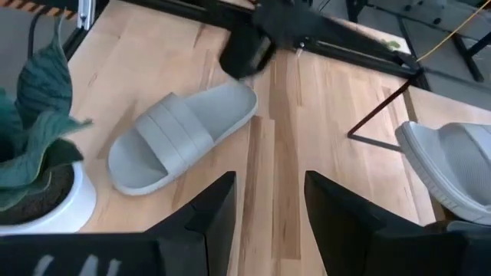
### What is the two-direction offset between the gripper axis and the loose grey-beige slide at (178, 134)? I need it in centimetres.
left 10.7; down 5.5

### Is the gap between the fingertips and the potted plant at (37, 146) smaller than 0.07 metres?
No.

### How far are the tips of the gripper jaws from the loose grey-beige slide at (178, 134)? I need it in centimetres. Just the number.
24.6

